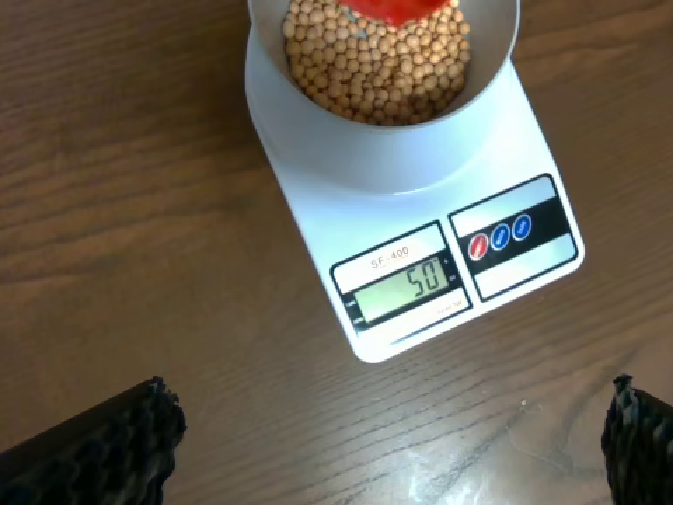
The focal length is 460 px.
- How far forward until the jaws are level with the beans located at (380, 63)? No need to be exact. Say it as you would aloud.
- Seventeen centimetres.
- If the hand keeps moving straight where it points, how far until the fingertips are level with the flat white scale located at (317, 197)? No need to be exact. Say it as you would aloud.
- Seventeen centimetres.
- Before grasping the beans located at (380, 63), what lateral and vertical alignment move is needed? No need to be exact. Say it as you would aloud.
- Left: one centimetre, up: six centimetres.
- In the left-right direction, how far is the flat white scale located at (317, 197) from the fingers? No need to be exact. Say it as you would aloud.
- Left: four centimetres.
